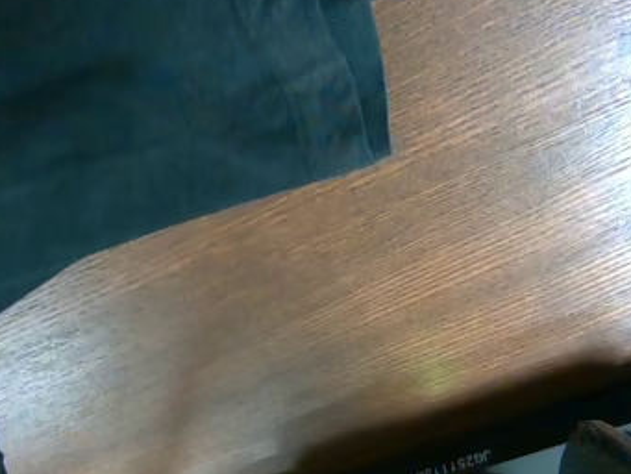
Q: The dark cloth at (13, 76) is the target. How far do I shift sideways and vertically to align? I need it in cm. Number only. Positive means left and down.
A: +10.4, -2.9
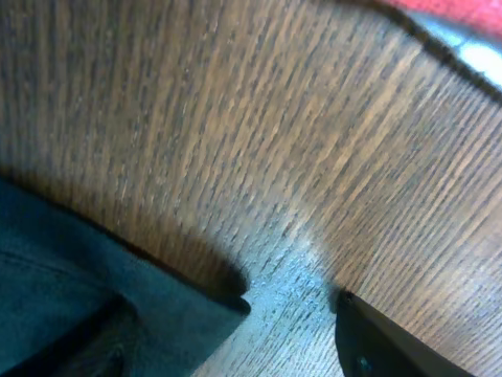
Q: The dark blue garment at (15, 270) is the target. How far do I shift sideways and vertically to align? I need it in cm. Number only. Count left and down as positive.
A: +5.6, -1.7
